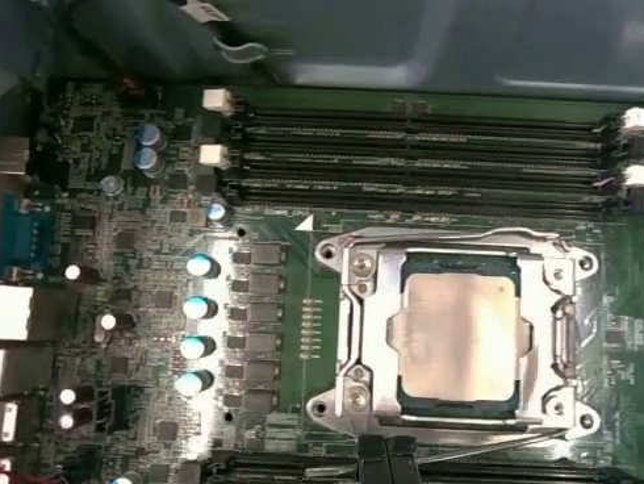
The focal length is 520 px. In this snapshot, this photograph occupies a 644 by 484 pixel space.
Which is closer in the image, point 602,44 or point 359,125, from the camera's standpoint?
point 602,44

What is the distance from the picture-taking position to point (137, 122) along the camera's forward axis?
202mm

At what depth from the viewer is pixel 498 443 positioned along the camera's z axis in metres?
0.175

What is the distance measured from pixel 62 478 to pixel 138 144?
0.115 meters

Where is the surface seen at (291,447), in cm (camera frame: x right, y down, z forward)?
(-1.1, 7.2, 18.1)

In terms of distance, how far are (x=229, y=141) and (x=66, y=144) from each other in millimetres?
65

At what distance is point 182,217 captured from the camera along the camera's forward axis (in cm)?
19.4

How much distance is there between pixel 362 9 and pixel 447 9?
25mm

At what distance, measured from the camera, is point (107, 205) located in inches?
7.77

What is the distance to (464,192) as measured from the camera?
0.623 feet

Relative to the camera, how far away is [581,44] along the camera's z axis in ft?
0.530

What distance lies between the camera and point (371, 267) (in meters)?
0.183

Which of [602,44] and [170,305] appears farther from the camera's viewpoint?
[170,305]

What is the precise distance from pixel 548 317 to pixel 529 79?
0.086 metres

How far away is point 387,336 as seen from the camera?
0.179 meters

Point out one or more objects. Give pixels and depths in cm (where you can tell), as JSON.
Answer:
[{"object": "thin wire lever", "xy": [564, 338]}, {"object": "cpu cover", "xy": [376, 330], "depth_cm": 17.9}]

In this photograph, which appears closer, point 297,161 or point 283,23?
point 283,23

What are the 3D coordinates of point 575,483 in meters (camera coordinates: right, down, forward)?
(0.087, 0.083, 0.171)
